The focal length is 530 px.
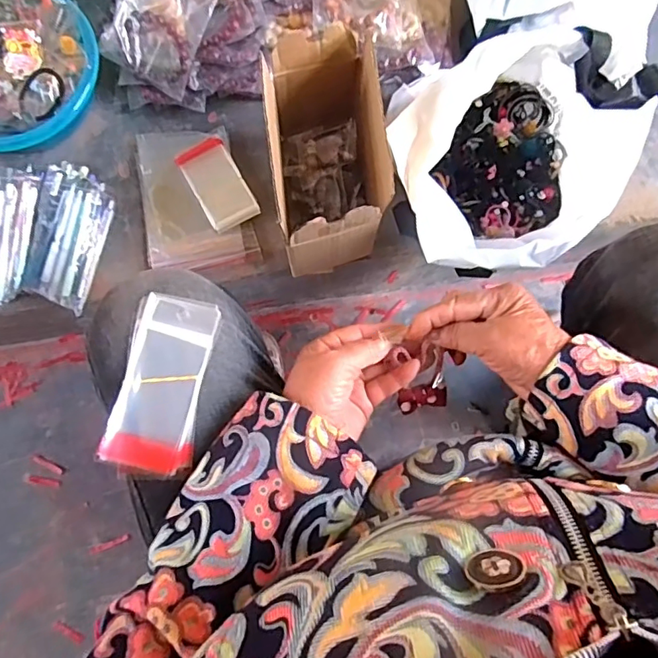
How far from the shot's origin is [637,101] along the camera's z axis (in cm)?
52.6

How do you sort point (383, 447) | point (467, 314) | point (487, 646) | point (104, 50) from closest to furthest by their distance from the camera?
point (487, 646) < point (467, 314) < point (104, 50) < point (383, 447)

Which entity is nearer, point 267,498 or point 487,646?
point 487,646

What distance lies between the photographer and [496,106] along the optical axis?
0.702 metres

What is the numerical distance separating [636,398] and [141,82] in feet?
2.189

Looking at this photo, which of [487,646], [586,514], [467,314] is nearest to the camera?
[487,646]

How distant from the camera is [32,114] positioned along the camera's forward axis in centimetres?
64.4

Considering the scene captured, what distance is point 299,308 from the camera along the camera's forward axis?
33.75 inches

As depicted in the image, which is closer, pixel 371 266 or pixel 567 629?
pixel 567 629

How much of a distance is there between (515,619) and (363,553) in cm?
7.2

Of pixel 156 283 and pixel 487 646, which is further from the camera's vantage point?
pixel 156 283

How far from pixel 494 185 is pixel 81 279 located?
0.534 metres

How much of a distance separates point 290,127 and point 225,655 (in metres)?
0.593

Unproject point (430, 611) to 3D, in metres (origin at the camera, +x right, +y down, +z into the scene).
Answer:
(0.039, 0.108, 0.202)

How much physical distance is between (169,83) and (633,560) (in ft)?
2.297

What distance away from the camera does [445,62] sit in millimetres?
718

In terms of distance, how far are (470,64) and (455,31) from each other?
253 mm

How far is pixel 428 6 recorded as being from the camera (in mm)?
726

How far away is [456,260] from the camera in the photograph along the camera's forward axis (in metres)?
0.580

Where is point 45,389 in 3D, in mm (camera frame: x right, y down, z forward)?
(-458, 98, 853)

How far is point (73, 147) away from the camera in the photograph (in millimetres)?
705

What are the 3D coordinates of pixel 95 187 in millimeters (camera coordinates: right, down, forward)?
(-291, -177, 658)

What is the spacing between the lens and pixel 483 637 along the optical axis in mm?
198
